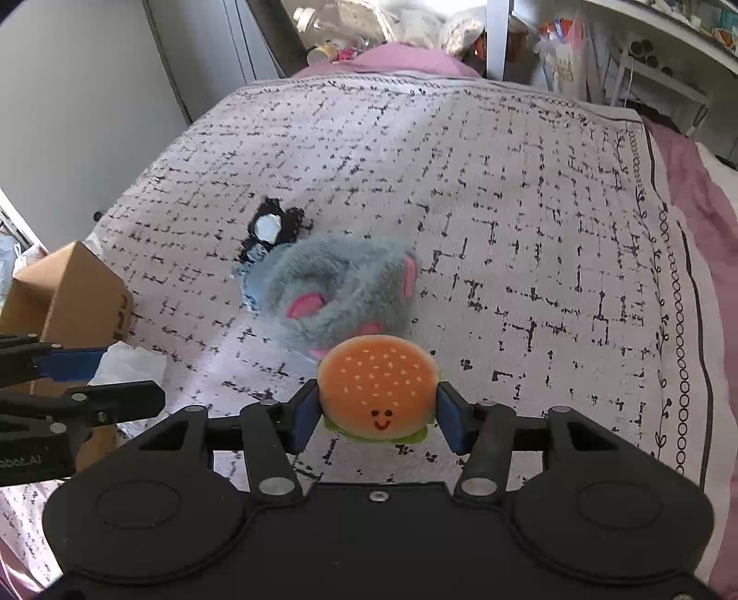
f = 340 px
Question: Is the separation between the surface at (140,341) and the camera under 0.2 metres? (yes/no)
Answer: no

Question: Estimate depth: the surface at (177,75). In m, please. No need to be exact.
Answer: about 1.14 metres

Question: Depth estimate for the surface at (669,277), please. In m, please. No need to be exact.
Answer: about 0.24 metres

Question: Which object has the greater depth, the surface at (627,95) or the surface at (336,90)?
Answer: the surface at (627,95)

